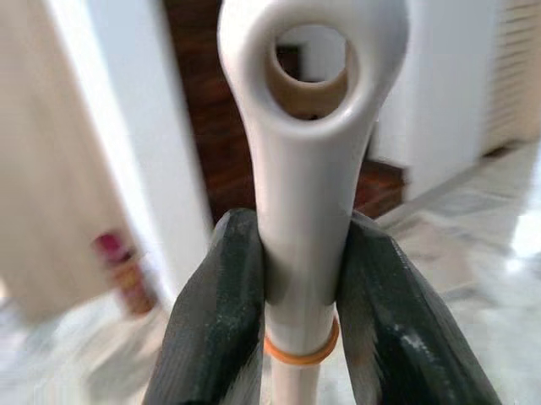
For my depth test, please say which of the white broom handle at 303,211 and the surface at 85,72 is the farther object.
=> Comparing the white broom handle at 303,211 with the surface at 85,72, the object at greater depth is the surface at 85,72.
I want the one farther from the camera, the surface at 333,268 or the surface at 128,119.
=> Between the surface at 333,268 and the surface at 128,119, the one lying at greater depth is the surface at 128,119.
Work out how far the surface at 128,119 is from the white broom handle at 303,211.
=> The surface at 128,119 and the white broom handle at 303,211 sit about 76.7 cm from each other.
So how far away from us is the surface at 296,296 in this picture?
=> The camera is separated from the surface at 296,296 by 8.4 cm.
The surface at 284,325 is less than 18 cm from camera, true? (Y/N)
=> Y
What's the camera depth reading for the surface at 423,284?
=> The estimated depth of the surface at 423,284 from the camera is 6.7 cm.
